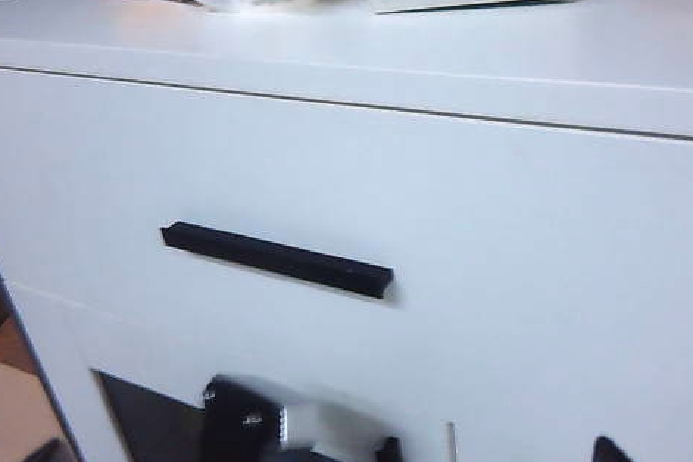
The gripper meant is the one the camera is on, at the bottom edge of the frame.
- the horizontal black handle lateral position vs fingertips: 2.1 inches left
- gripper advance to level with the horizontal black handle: 8.8 inches
